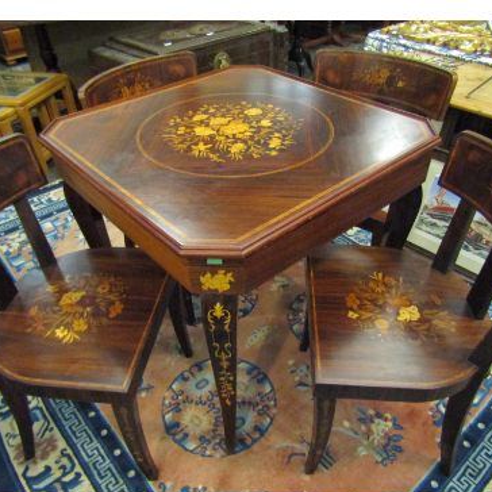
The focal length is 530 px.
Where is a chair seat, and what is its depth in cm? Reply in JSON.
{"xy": [388, 325], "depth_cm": 129.2}
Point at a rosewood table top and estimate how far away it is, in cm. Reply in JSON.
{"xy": [239, 180], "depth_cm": 120.4}
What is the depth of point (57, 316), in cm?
133.6
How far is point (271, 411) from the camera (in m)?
1.594
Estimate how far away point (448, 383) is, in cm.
117.8
